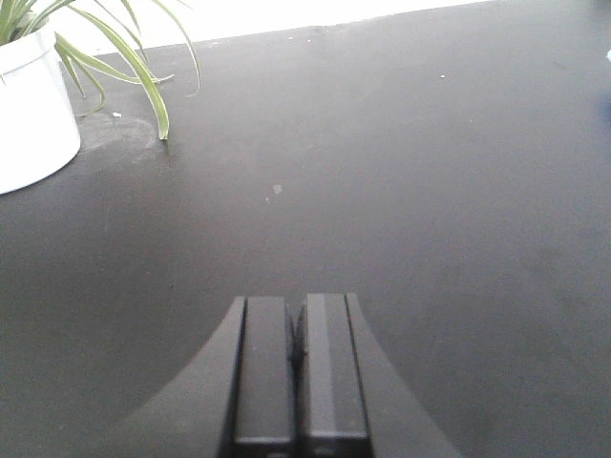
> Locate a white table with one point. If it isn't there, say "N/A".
N/A
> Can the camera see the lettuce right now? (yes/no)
no
